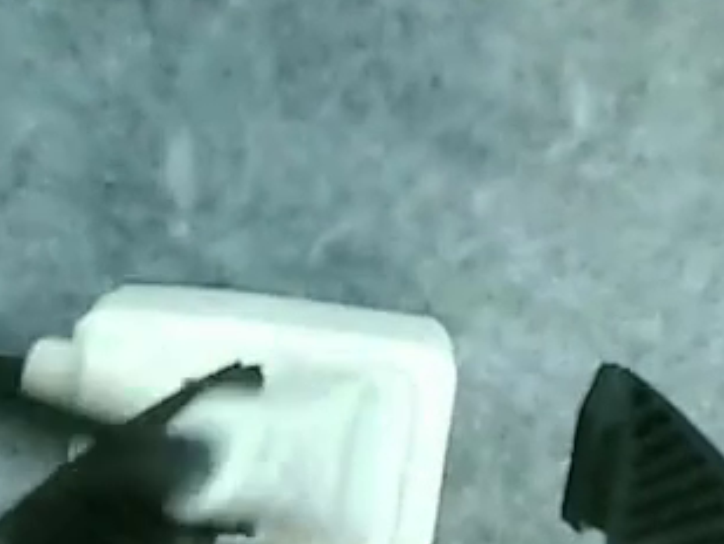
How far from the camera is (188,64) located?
14.2 centimetres

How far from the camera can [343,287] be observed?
150mm

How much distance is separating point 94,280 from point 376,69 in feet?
0.164

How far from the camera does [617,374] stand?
0.120 metres

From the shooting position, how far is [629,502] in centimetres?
10.3

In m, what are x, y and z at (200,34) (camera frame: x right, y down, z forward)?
(-0.022, -0.032, 0.141)

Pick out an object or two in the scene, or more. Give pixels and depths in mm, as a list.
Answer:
- white socket block (268, 423): 118 mm

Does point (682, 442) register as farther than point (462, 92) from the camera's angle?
No

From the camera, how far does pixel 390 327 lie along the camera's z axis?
0.136 metres

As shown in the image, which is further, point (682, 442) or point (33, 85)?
point (33, 85)

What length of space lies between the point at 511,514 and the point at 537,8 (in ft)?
0.242

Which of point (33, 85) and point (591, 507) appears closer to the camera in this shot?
point (591, 507)

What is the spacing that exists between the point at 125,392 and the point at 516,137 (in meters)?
0.062

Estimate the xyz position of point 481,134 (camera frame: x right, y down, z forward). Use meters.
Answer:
(0.016, -0.019, 0.144)

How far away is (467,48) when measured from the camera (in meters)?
0.141

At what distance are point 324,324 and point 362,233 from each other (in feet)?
0.073

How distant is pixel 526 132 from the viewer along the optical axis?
0.144 metres

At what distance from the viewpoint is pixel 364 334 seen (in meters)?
0.130
